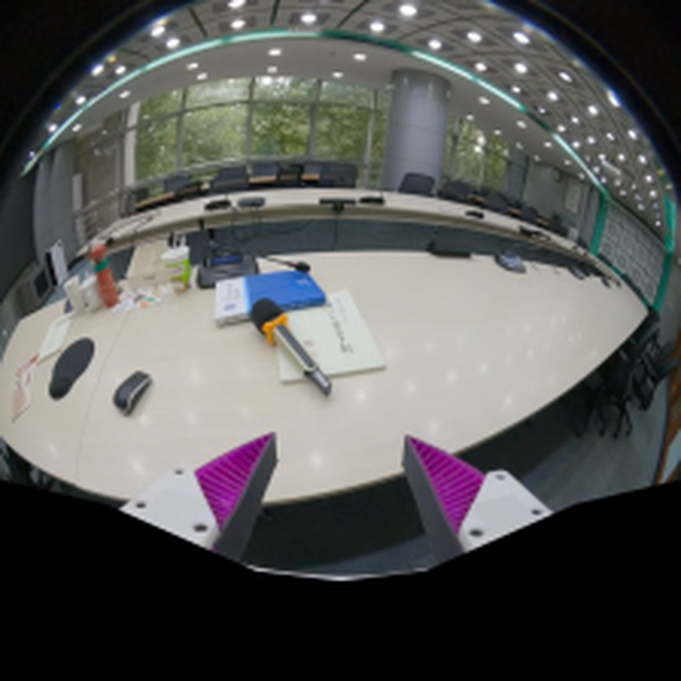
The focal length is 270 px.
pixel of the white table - 457,351
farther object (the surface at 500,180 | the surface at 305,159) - The surface at 500,180
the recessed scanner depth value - No recessed scanner in this image
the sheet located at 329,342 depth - 0.58 metres
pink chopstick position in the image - Can't see any pink chopstick
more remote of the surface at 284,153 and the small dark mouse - The surface at 284,153
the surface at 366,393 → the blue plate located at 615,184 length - Not found
